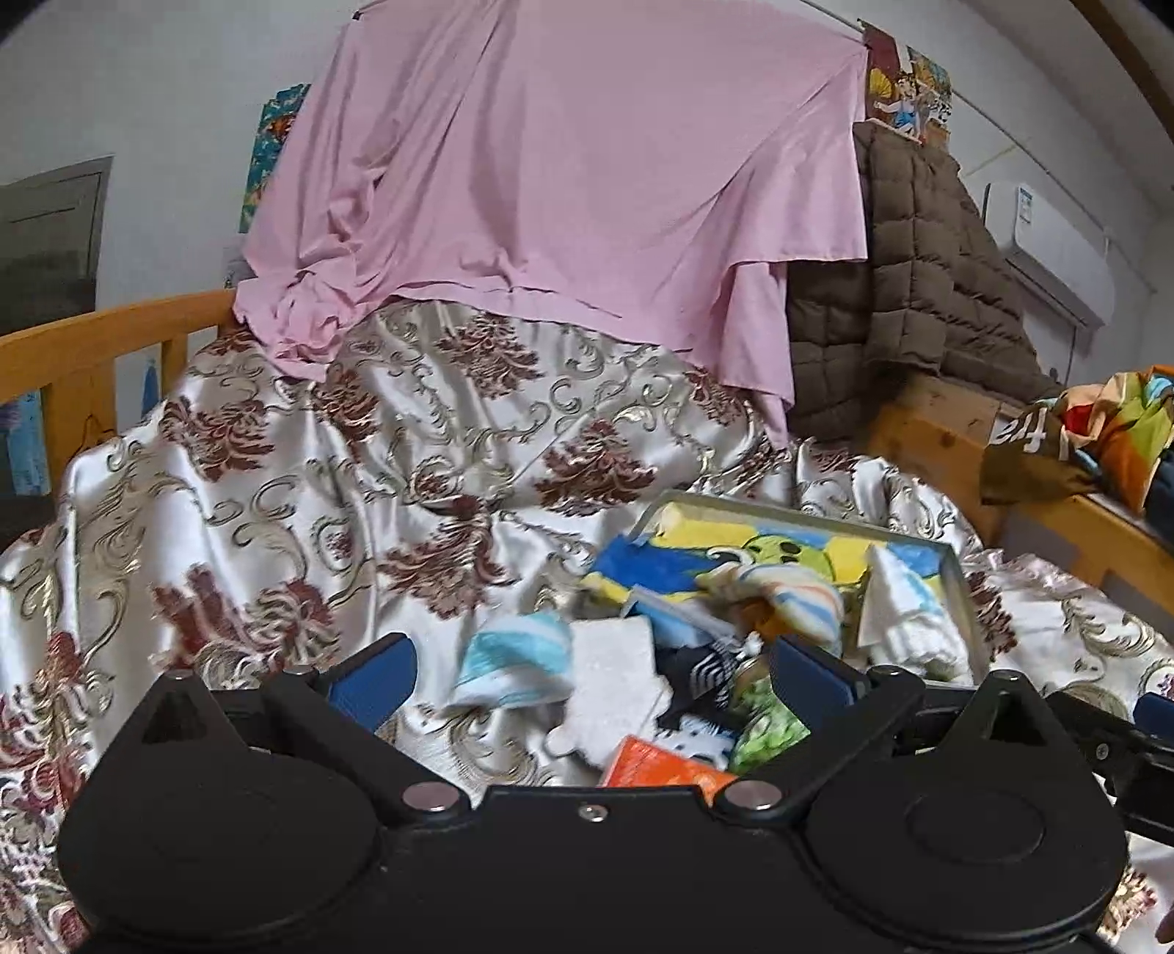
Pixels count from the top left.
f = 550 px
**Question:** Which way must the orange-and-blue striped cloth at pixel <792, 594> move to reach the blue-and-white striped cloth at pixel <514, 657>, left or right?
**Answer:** left

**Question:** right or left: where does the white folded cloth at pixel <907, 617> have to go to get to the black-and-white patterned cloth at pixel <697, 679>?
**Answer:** left

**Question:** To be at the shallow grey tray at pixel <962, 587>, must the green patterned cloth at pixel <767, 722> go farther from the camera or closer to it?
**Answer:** farther

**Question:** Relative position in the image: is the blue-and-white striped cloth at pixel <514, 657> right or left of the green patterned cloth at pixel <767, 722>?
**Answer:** left

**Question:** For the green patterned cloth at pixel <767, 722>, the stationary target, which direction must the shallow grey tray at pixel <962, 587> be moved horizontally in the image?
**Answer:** left

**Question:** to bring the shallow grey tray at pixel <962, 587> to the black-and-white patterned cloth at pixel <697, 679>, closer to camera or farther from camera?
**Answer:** closer

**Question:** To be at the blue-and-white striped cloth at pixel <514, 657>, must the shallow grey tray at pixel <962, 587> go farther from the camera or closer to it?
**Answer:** closer

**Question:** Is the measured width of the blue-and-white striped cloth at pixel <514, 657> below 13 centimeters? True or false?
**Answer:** true

